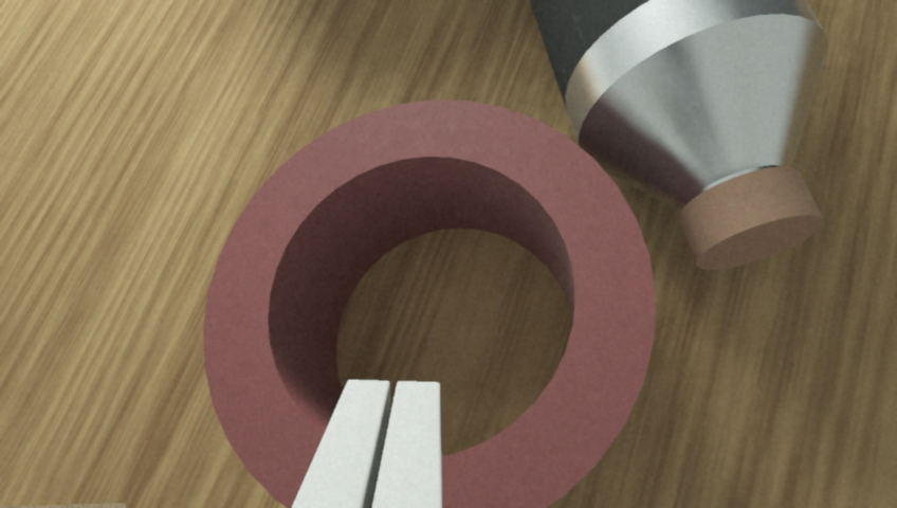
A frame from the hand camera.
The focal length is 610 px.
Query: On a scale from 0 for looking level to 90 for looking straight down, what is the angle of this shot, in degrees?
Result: Approx. 66°.
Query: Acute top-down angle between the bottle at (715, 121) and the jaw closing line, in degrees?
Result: Approx. 77°.
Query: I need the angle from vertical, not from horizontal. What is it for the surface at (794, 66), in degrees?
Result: Approx. 40°.
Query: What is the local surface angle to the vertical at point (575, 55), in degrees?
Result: Approx. 28°.
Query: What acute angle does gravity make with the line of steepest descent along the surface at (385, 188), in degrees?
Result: Approx. 0°.
